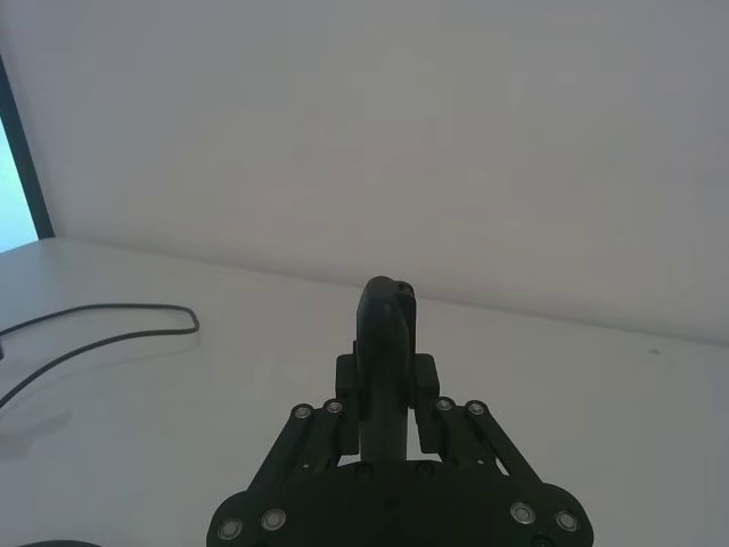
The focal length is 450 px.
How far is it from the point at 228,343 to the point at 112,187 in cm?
40.3

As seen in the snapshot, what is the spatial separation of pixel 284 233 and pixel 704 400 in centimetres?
51.6

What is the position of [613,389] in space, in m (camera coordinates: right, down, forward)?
(0.234, 0.110, 0.422)

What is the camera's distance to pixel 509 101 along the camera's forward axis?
47.9 centimetres

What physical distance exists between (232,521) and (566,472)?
30.9 cm

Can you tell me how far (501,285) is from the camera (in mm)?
568

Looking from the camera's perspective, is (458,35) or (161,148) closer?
(458,35)

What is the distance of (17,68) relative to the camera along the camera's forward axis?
0.658 metres

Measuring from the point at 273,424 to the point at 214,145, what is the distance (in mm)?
411

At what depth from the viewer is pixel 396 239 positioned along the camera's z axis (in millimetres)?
587

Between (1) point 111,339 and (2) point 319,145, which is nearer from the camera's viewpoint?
(1) point 111,339

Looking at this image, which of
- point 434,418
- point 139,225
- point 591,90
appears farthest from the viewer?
point 139,225

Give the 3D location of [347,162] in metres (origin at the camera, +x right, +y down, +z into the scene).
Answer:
(-0.024, -0.140, 0.563)

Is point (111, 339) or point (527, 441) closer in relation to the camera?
point (527, 441)

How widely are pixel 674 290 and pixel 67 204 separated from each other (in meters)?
0.897

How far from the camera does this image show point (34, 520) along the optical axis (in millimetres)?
279

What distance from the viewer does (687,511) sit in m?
0.306

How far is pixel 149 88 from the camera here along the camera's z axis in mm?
605

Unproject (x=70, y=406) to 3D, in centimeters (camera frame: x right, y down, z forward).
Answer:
(-25.0, 11.2, 37.3)

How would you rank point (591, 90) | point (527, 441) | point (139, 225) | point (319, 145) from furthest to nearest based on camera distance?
point (139, 225) > point (319, 145) > point (591, 90) > point (527, 441)

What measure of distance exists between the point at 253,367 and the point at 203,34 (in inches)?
16.38

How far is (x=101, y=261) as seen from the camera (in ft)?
2.153

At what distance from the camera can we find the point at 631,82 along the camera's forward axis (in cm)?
43.8
